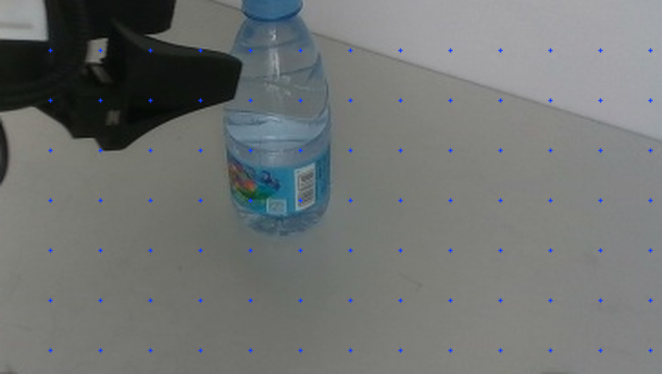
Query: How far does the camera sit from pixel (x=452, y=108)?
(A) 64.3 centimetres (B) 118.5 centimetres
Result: (A) 64.3 centimetres
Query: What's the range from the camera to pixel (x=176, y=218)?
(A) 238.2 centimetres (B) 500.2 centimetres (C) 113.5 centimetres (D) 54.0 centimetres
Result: (D) 54.0 centimetres
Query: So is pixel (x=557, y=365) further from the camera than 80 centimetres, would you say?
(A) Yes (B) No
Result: (B) No
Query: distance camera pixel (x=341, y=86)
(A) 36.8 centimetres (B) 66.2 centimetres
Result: (B) 66.2 centimetres
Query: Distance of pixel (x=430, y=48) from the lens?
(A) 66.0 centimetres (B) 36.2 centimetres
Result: (A) 66.0 centimetres
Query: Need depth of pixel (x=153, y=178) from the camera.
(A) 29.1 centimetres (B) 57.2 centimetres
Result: (B) 57.2 centimetres
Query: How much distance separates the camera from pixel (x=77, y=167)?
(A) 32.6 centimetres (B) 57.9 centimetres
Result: (B) 57.9 centimetres
